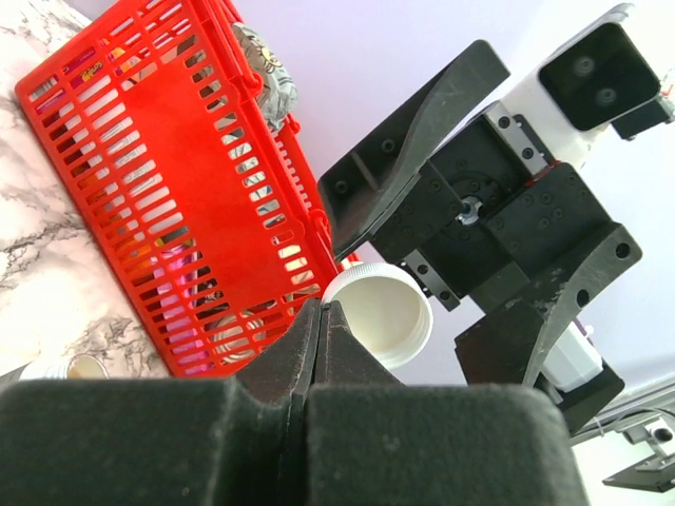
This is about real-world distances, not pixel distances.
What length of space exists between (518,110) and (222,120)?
294 millimetres

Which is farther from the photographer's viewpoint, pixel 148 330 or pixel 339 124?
pixel 339 124

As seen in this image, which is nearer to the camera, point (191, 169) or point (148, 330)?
point (191, 169)

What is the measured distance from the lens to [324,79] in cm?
75.2

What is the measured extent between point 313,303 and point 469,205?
11.9cm

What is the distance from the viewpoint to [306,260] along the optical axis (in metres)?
0.433

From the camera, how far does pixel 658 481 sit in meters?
0.786

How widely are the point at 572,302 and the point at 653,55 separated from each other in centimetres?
11.3

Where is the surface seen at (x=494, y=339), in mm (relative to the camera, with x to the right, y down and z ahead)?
(72, 39, 193)

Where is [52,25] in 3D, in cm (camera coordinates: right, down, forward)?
(-40.0, -32.3, 56.8)

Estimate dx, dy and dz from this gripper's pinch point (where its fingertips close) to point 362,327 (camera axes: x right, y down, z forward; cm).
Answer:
(1.4, 0.7, 0.5)

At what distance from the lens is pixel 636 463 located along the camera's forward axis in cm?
81.3

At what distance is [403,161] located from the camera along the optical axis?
0.518ft

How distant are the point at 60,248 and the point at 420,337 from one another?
1.306 ft

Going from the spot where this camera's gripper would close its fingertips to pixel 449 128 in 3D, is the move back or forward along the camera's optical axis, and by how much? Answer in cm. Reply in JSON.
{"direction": "forward", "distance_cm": 2.6}

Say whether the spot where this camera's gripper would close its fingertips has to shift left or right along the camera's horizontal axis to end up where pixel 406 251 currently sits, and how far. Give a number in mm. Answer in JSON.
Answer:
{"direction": "right", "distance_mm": 41}

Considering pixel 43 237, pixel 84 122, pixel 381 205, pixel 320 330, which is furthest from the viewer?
pixel 84 122

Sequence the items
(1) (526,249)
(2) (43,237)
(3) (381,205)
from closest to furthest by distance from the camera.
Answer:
(3) (381,205) < (1) (526,249) < (2) (43,237)

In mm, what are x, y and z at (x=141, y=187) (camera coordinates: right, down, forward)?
(-209, -75, 432)

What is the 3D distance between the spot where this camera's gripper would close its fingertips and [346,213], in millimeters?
47

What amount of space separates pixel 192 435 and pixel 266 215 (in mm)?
396

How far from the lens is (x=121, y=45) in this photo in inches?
15.85

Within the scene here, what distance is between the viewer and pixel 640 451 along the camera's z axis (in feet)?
2.649

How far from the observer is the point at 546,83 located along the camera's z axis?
20.5 cm

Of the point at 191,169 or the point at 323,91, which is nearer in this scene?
the point at 191,169

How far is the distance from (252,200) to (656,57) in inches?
13.03

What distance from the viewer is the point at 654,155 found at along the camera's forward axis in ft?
2.323
